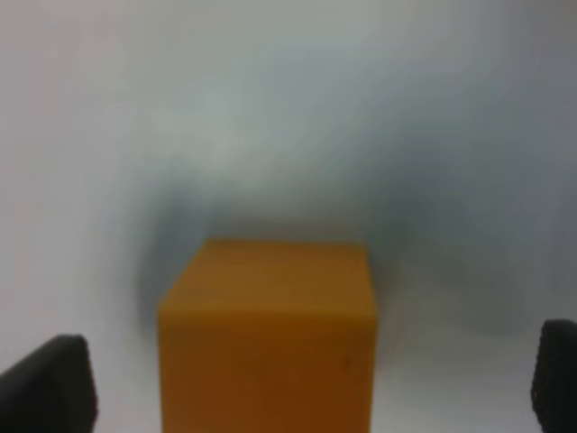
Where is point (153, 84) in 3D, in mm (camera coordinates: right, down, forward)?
(-31, -32, 130)

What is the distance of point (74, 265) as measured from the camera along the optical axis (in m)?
0.142

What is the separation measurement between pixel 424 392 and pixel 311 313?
6.1cm

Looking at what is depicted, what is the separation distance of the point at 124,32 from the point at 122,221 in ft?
0.150

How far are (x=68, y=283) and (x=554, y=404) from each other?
118mm

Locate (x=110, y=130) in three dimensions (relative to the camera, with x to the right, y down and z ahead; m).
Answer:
(-0.043, -0.022, 0.133)

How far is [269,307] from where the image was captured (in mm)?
101

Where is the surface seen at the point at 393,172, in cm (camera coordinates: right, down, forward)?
(2.6, -1.1, 13.0)

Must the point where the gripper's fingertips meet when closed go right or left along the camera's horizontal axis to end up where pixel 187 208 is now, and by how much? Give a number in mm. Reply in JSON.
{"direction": "left", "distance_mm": 30}

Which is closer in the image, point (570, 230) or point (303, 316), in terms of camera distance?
point (303, 316)

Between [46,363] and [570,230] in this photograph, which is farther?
[570,230]

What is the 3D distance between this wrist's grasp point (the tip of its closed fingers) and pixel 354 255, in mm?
27

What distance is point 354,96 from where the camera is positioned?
0.416 feet

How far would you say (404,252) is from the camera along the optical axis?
0.442 feet

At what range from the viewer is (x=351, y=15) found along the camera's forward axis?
123 millimetres

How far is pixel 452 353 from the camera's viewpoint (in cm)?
14.0

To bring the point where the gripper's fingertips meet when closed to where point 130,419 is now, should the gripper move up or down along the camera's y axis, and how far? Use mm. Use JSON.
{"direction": "down", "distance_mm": 25}

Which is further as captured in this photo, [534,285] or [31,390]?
[534,285]

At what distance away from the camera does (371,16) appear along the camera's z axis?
122 mm

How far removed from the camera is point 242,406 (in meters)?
0.103

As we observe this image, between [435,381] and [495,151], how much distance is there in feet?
0.199

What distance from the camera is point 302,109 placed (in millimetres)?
128

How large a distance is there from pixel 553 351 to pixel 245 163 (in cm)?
7.8

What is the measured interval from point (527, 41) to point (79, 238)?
117 mm

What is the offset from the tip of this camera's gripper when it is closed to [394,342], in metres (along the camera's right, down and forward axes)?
(0.023, 0.001, 0.021)
